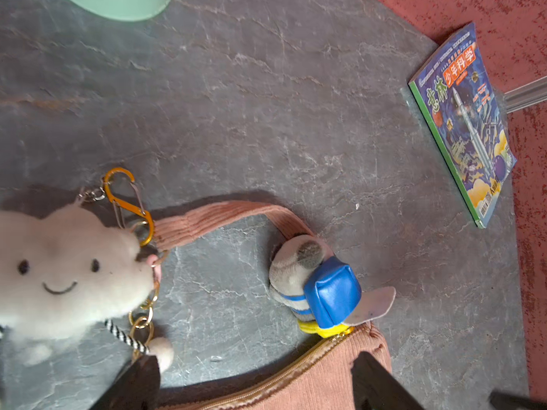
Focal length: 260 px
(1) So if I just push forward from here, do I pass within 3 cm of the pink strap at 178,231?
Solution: no
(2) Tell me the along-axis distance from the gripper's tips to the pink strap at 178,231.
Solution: ~0.109 m
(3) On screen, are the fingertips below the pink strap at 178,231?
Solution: yes
